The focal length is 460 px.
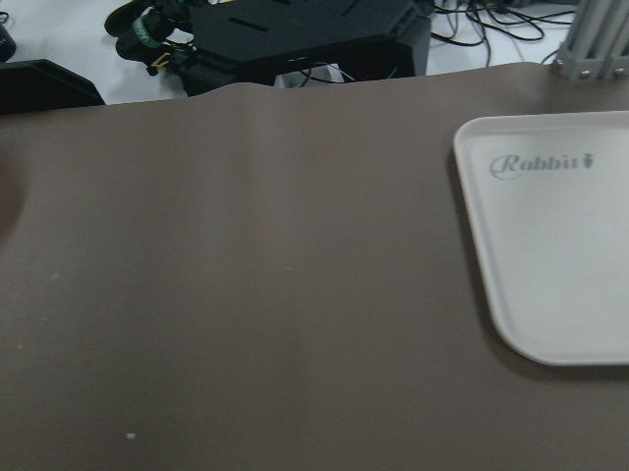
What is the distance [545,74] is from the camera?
17.92 inches

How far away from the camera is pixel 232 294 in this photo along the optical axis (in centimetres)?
34.4

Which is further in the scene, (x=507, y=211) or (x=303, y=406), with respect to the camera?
(x=507, y=211)

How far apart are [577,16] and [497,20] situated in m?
0.25

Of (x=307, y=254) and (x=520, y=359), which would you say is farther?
(x=307, y=254)

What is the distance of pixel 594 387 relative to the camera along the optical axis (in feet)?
0.96

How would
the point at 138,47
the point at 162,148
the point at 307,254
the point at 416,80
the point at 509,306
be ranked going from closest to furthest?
the point at 509,306, the point at 307,254, the point at 162,148, the point at 416,80, the point at 138,47

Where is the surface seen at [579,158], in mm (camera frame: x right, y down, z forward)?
(228, -69, 394)

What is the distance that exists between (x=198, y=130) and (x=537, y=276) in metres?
0.32

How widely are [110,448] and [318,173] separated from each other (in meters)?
0.26

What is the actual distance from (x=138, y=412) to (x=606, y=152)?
426mm

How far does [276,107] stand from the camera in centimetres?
45.3

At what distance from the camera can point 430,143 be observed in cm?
41.4

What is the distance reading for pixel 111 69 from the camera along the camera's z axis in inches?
25.19

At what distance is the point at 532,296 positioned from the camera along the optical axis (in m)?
0.33

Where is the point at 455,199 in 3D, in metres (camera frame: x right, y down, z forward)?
(0.117, -0.032, 0.379)

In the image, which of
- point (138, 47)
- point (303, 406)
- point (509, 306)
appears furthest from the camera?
point (138, 47)

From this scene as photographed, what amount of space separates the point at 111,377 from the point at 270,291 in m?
0.12

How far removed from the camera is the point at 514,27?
63.8 centimetres

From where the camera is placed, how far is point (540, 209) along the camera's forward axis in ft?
1.21

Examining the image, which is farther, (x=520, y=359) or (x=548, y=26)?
(x=548, y=26)

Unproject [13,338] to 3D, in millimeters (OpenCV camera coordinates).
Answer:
(-222, 74, 335)

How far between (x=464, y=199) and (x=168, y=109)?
0.30 m
